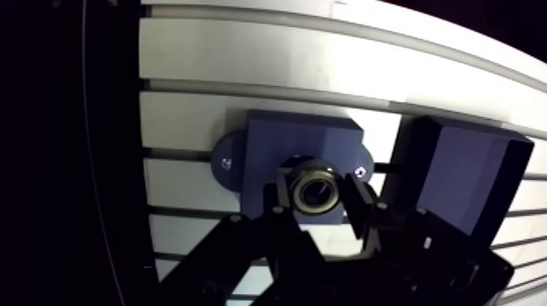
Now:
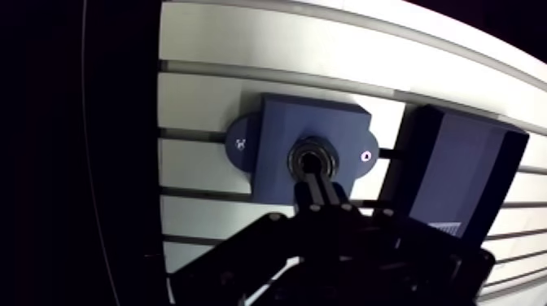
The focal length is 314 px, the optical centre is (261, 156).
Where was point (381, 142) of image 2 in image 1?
[376, 156]
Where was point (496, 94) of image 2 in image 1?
[499, 101]
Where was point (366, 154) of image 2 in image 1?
[360, 170]
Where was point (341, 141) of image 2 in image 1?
[331, 159]
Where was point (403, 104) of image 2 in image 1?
[399, 116]
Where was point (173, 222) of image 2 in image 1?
[164, 240]
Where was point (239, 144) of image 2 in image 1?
[226, 163]
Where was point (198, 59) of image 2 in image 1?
[179, 77]
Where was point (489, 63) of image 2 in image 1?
[491, 68]
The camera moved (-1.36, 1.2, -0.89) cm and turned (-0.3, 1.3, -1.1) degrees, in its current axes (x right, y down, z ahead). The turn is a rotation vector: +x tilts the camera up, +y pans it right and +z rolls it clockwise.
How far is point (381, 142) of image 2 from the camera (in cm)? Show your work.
Match in image 1: (376, 156)
Lens distortion: too large to triangulate
Estimated depth ≈ 24.0 cm
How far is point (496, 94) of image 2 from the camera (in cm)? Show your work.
Match in image 1: (499, 101)
Lens distortion: too large to triangulate
Estimated depth ≈ 23.0 cm
